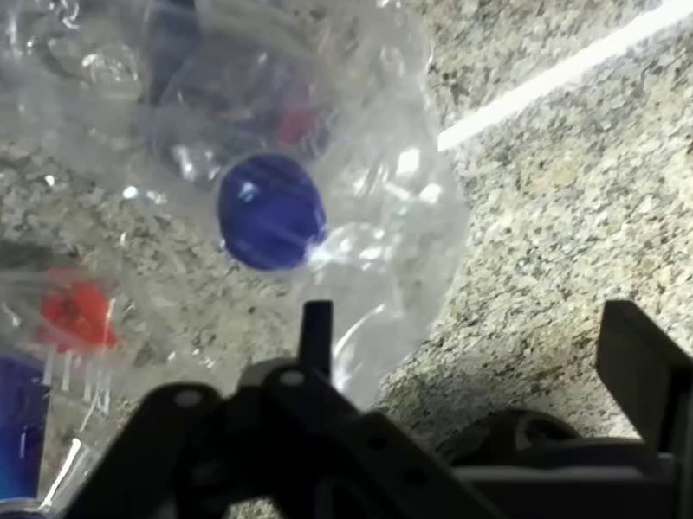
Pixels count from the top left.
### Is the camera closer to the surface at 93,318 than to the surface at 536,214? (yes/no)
yes

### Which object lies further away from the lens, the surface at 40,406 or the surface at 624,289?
The surface at 624,289 is further.

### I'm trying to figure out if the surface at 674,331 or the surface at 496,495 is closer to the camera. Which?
It looks like the surface at 496,495 is nearer.

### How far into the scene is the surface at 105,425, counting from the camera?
36.0 centimeters.

